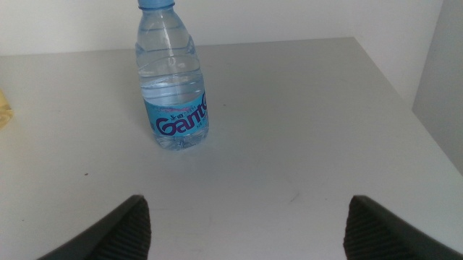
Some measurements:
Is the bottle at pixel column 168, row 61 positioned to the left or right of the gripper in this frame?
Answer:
left
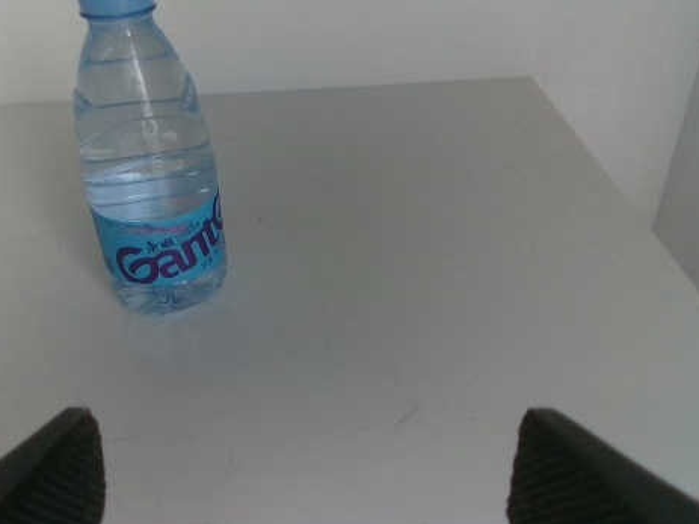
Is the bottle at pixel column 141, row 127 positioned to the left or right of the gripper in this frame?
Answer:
left
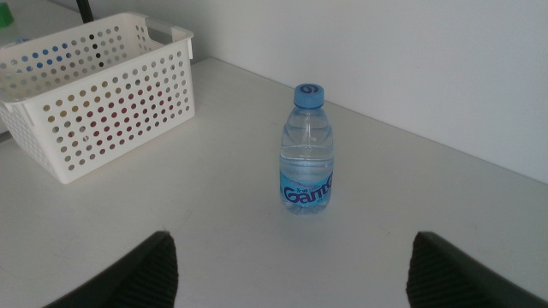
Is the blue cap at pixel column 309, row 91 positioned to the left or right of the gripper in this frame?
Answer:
right
